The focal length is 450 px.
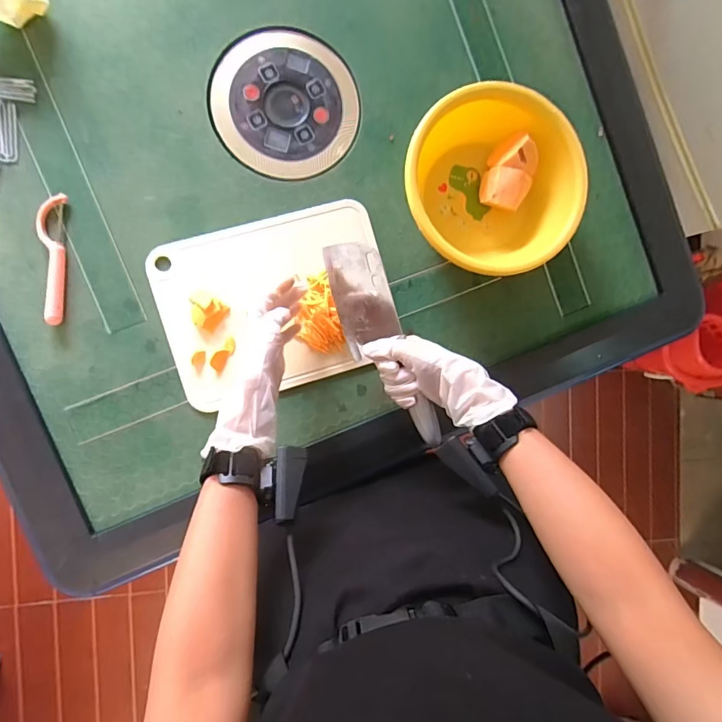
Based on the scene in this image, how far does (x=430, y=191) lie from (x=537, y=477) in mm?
403

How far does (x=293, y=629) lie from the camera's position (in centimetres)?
36.1

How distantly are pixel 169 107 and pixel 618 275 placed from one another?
64.8 cm

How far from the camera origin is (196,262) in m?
0.575

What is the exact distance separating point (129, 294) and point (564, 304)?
585mm

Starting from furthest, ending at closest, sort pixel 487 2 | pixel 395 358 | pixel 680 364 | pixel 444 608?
pixel 680 364 → pixel 487 2 → pixel 395 358 → pixel 444 608

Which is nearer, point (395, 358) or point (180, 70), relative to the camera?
point (395, 358)

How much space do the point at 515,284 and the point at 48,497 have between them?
664mm

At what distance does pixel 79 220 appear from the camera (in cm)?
55.6

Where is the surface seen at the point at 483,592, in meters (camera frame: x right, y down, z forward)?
(0.096, 0.180, 0.350)

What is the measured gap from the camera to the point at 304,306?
0.580m

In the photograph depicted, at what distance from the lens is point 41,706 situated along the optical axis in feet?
4.197

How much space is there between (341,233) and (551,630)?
0.484 metres

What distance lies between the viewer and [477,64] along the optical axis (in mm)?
609

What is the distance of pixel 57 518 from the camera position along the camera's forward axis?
55.7 centimetres

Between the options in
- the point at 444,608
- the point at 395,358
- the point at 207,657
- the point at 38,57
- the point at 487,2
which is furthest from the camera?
the point at 487,2

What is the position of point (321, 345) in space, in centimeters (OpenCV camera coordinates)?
(-5.2, -2.0, 58.8)

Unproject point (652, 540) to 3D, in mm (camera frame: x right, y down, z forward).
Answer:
(976, 601, 1505)

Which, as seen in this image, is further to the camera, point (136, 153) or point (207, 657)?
point (136, 153)

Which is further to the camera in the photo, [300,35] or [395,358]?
[300,35]

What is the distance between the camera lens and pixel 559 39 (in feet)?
2.034

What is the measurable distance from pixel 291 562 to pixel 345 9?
0.664 m

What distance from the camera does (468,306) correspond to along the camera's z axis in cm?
62.3
